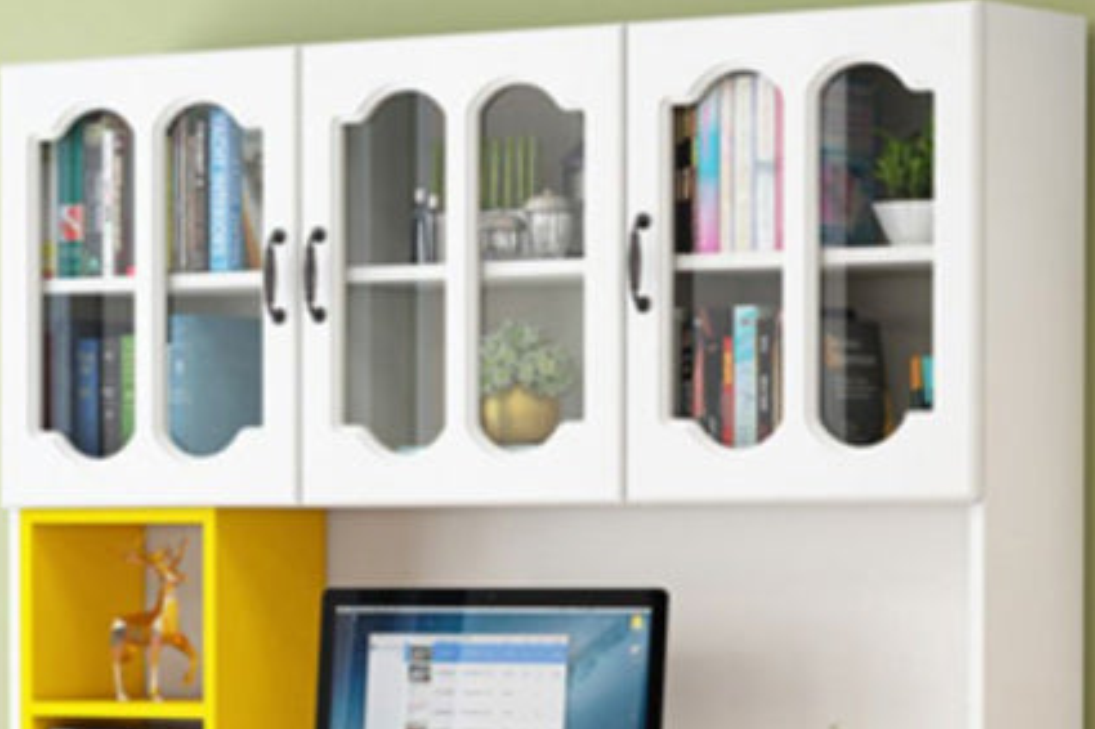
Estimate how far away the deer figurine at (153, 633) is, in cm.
786.3
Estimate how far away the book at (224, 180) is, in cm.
743.4
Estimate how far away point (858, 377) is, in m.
6.806
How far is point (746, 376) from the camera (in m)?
6.905
